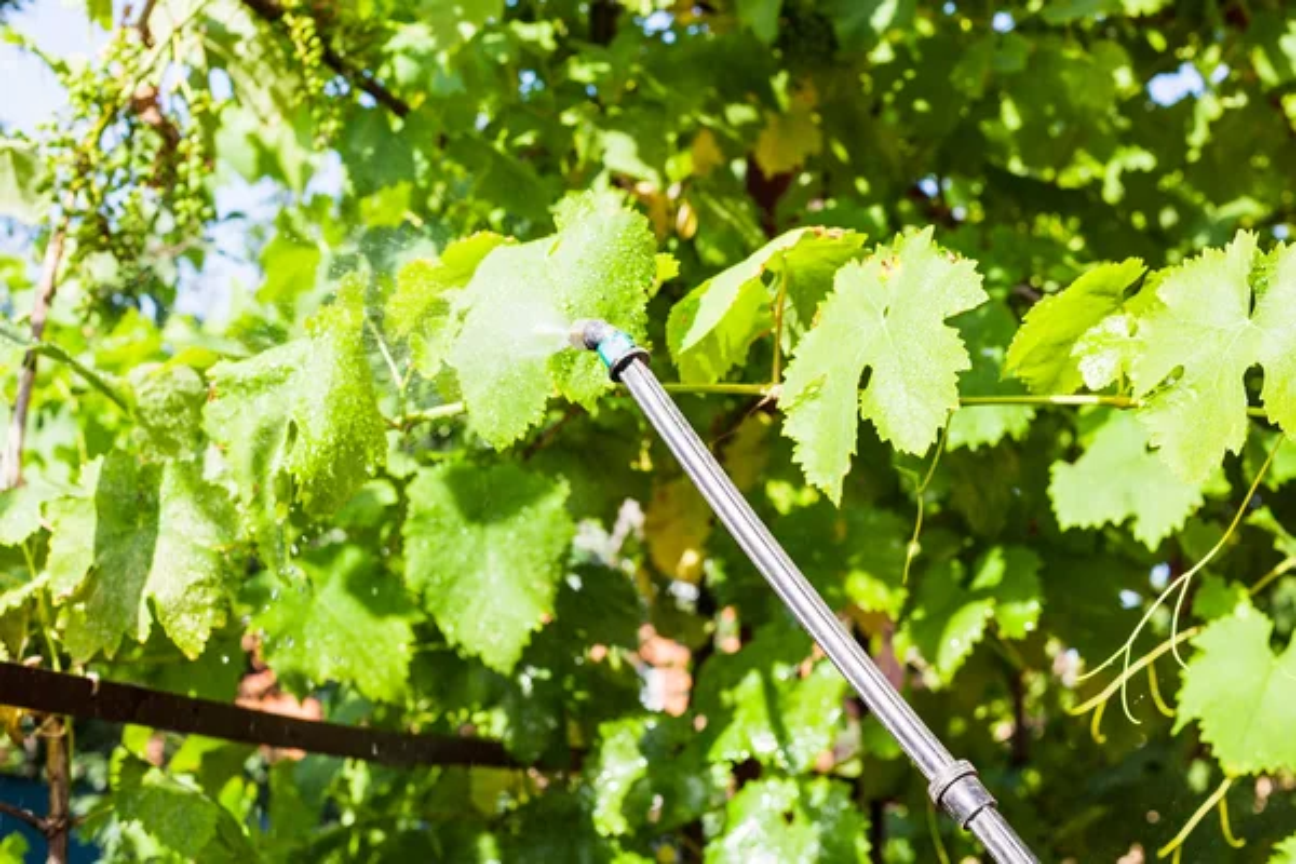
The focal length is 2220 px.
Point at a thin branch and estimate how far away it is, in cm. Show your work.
Position in the image: (774, 396)
Opposite edges: (398, 422), (1260, 409)
Span in the image = √((1260 - 398)² + (422 - 409)²) = 862 px
Actual span ≈ 41.9 cm
Depth = focal length × actual span / span in the image = 2220 × 41.9 / 862 = 107.9 cm
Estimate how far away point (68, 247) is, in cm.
144.7
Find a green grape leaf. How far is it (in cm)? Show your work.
Position in the image: (301, 420)
Opposite edges: (258, 541), (351, 281)
Span in the image = √((351 - 258)² + (541 - 281)²) = 276 px
Actual span ≈ 14.4 cm
Depth = focal length × actual span / span in the image = 2220 × 14.4 / 276 = 115.8 cm
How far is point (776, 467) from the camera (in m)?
1.716
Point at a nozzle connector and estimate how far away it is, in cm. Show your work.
Position in the image: (608, 344)
Opposite edges: (573, 325), (646, 361)
Span in the image = √((646 - 573)² + (361 - 325)²) = 81 px
Actual span ≈ 3.8 cm
Depth = focal length × actual span / span in the image = 2220 × 3.8 / 81 = 104.1 cm
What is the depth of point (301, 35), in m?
1.507
